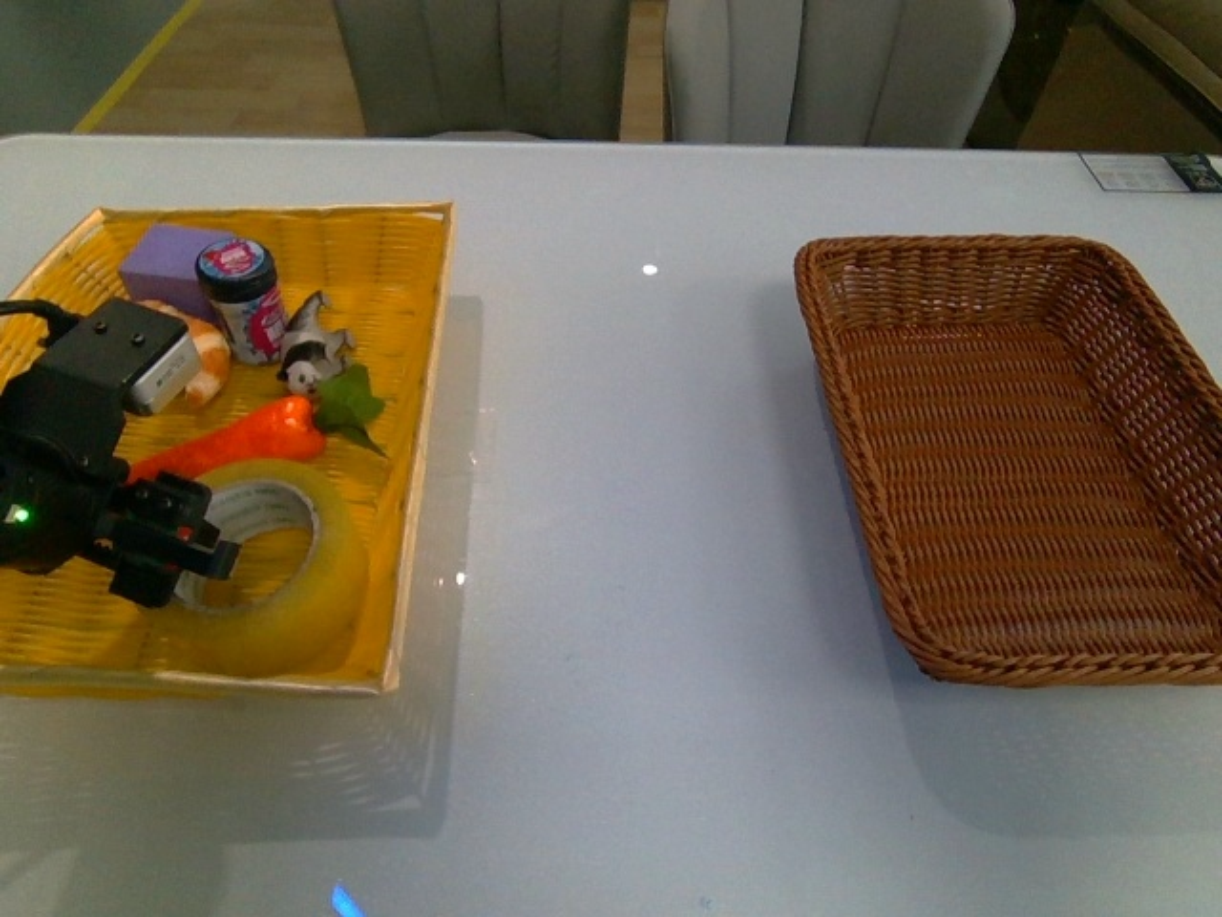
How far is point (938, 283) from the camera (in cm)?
58.2
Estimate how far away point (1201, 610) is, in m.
0.433
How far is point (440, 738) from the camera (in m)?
0.403
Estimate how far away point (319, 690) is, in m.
0.365
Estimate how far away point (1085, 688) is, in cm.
35.9
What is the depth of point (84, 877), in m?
0.354
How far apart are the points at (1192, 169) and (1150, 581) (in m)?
0.556
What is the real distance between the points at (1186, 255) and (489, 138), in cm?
124.0
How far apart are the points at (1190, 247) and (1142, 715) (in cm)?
56.8
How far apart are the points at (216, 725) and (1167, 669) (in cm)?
47.6
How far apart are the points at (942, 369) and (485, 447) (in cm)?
33.9
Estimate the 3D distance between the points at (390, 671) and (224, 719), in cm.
11.8
